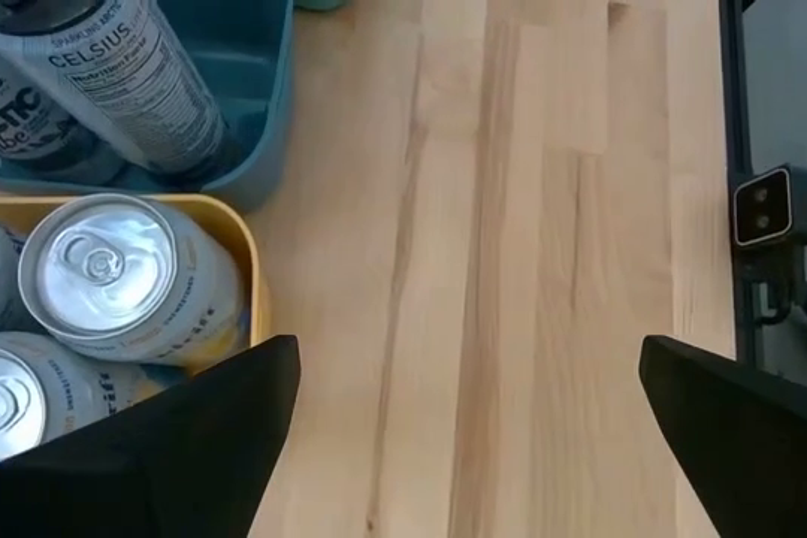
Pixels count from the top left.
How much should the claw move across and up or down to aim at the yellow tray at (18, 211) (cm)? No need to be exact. 20 cm to the left, 1 cm up
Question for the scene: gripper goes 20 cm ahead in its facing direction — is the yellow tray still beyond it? no
